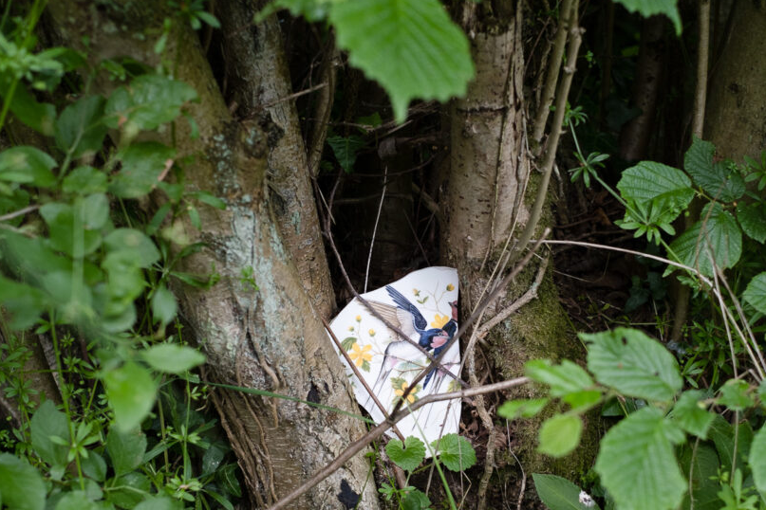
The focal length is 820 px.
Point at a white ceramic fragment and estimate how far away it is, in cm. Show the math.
Position in the image: (401, 355)
Edge pixels: (402, 278), (414, 435)
Size in pixels = sqrt((414 - 402)^2 + (435 - 278)^2) = 157 px
Real size: about 13.5 cm
Depth = focal length * real size / size in pixels = 820 * 13.5 / 157 = 70.5 cm
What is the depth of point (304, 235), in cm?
64.9
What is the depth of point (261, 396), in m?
0.59
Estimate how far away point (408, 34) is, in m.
0.39
